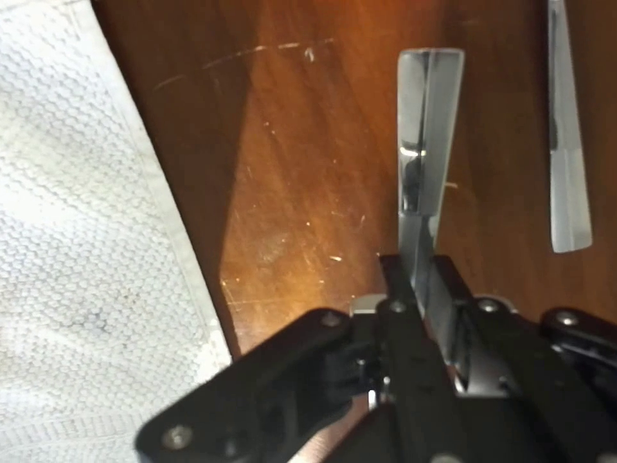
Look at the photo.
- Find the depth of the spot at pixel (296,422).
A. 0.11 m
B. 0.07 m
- A.
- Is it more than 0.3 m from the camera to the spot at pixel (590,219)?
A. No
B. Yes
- A.
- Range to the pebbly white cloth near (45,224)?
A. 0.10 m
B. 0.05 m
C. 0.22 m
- C.
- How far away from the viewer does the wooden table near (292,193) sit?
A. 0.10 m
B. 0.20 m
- B.
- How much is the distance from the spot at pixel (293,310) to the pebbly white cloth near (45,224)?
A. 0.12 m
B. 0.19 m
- A.
